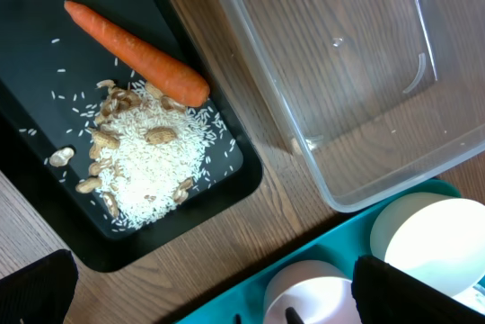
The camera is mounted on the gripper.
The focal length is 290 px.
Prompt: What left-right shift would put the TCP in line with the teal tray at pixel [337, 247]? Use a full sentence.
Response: The left/right gap between the gripper fingers and the teal tray at pixel [337, 247] measures 13.9 cm to the right.

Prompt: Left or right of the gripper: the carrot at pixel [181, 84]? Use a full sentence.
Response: With the gripper as reference, the carrot at pixel [181, 84] sits to the left.

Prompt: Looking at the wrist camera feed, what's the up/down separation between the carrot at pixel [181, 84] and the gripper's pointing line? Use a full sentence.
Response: From the hand camera's perspective, the carrot at pixel [181, 84] is offset from the gripper centerline by 2.5 cm up.

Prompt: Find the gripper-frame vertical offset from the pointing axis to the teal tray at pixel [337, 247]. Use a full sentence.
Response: The TCP, moving up or down in the gripper frame to center on the teal tray at pixel [337, 247], needs to go 16.1 cm down.

